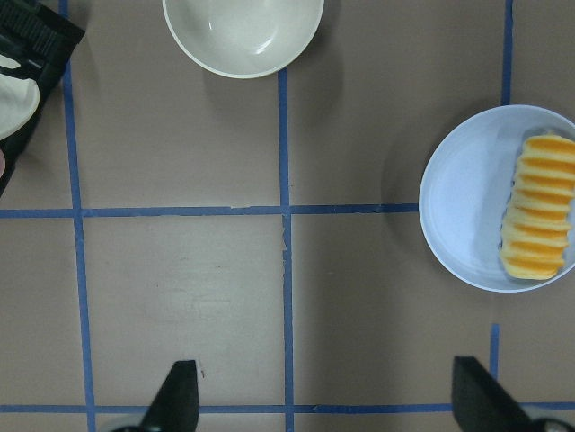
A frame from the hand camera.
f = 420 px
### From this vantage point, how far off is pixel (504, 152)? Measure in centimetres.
Approximately 46.2 cm.

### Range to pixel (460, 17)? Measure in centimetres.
It's about 44.5 cm away.

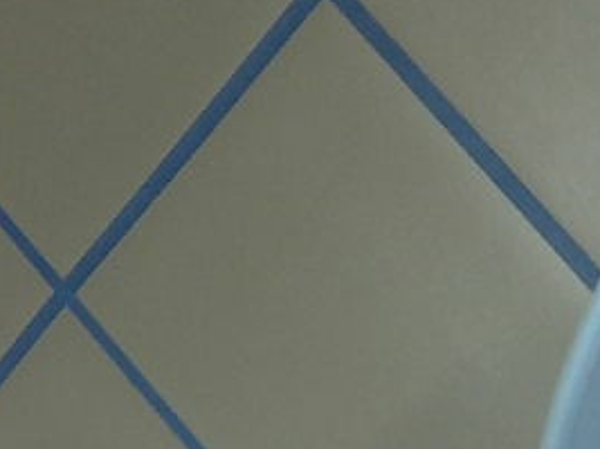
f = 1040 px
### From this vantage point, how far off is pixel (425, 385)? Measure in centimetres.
Approximately 49.7 cm.

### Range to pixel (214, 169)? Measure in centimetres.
It's about 52.5 cm away.

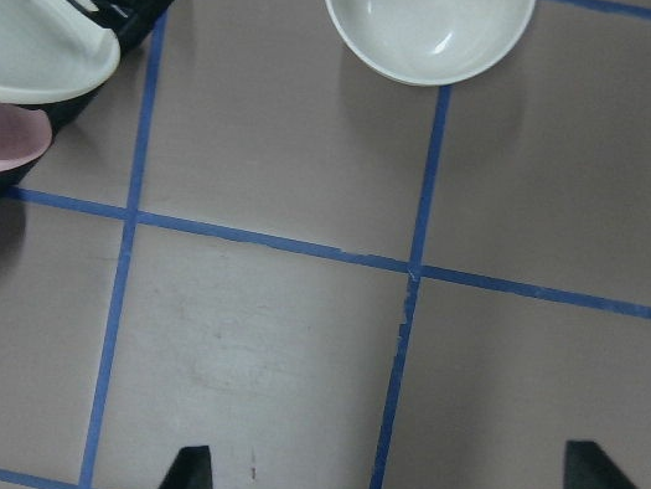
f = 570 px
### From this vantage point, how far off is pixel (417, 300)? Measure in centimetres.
Approximately 47.3 cm.

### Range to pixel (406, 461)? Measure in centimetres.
It's about 47.8 cm away.

